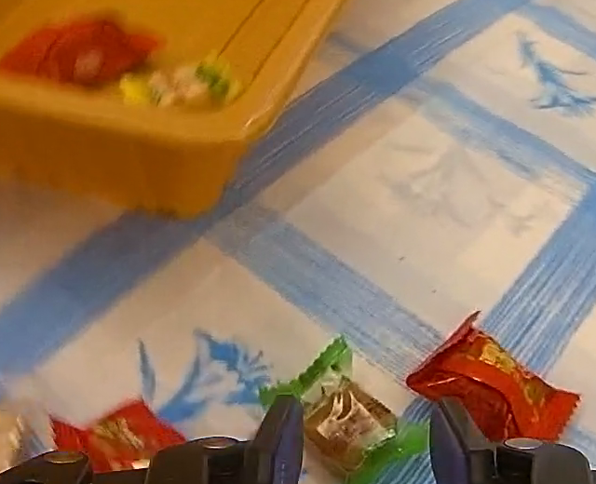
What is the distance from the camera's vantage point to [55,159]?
0.232 metres

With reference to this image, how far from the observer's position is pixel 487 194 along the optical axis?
25.8 cm

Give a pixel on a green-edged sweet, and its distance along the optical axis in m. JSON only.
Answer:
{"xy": [346, 423], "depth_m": 0.181}

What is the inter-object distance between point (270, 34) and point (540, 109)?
13.1 cm

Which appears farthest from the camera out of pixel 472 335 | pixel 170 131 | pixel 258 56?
pixel 258 56

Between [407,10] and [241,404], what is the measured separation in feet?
0.766

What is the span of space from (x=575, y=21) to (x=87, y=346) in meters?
0.303

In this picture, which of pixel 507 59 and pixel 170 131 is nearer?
pixel 170 131

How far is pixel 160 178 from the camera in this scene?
221 millimetres

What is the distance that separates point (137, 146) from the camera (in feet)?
0.676

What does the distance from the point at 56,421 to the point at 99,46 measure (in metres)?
0.163

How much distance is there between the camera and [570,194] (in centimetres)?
26.0

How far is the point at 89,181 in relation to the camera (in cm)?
23.8

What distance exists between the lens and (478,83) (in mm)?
306

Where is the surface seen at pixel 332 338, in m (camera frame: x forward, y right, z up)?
(0.214, 0.011, -0.030)

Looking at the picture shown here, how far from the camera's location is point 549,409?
0.619ft

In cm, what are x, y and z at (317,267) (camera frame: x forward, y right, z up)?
(23.2, 0.6, -0.9)

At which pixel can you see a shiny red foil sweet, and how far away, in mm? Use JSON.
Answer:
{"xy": [493, 381], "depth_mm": 184}

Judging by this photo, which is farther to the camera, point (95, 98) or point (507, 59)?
point (507, 59)
